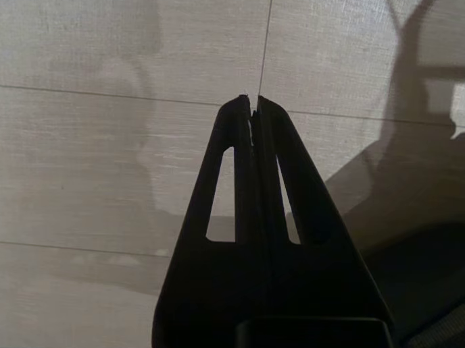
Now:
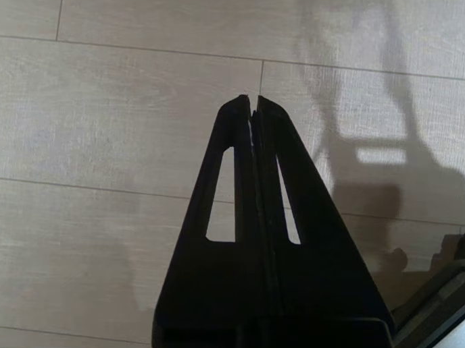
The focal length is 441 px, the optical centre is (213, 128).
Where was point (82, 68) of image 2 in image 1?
out of view
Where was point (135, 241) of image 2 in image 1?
[116, 152]
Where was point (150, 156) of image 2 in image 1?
[125, 49]
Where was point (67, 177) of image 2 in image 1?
[18, 77]
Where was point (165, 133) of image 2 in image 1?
[142, 16]
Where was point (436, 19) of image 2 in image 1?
out of view
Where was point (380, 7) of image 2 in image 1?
out of view
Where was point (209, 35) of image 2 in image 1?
out of view
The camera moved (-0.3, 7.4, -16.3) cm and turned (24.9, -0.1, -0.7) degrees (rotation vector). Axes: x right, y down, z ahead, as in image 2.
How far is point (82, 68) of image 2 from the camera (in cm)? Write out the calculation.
In image 1: out of view, so can't triangulate
Depth ≈ 60.8 cm
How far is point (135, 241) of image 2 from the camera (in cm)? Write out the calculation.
In image 1: (116, 152)
Lens distortion: small
Corrected for the turn = (116, 152) rotated by (-24.9, 0.1, 0.7) degrees = (103, 361)
Disparity in y = 361 - 241 = 120 px
Pixels from centre = 361 - 128 = 233 px
Depth = (focal length * move down - pixels from centre * move ahead) / disparity = (441 * 7.4 - 233 * (-16.3)) / 120 = (3263.4 - (-3797.9)) / 120 = 7061.3 / 120 = 58.8 cm
